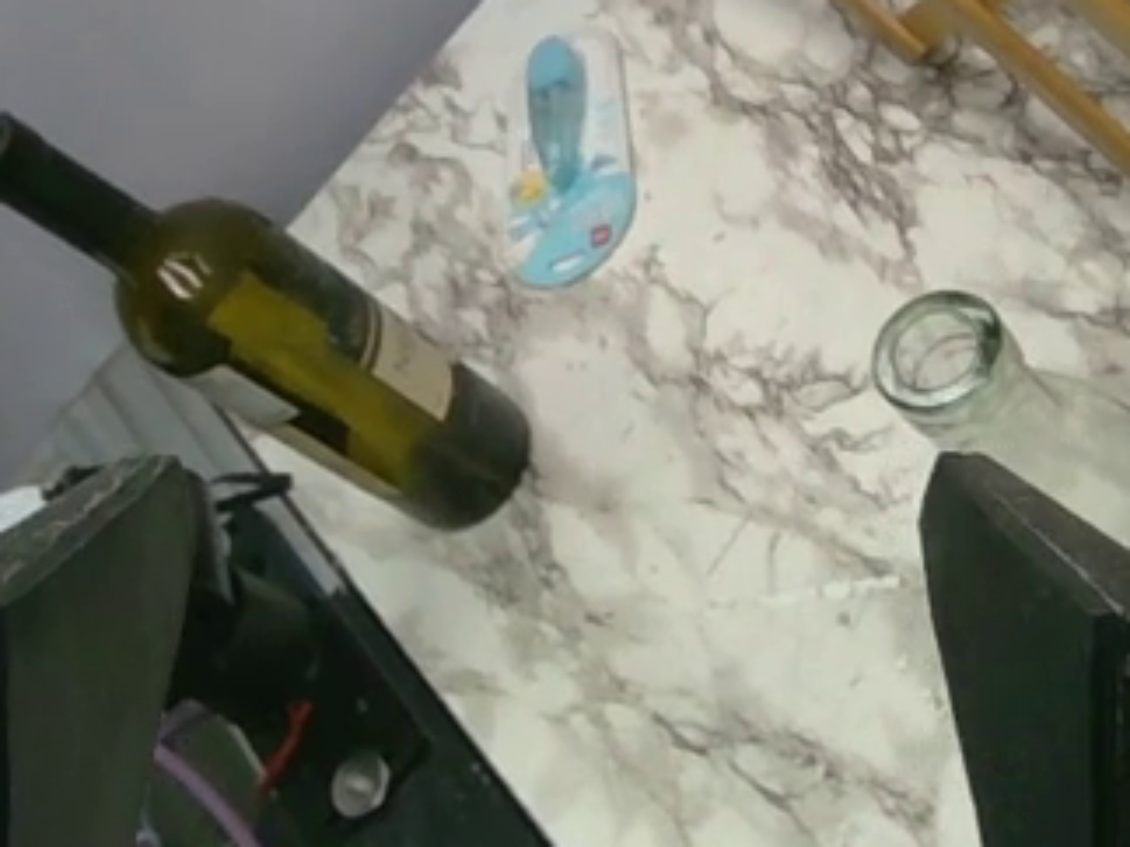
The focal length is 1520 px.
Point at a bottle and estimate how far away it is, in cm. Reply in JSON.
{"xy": [243, 313], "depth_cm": 59.3}
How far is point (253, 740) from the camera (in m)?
0.713
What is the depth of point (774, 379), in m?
0.667
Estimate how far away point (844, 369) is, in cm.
65.0
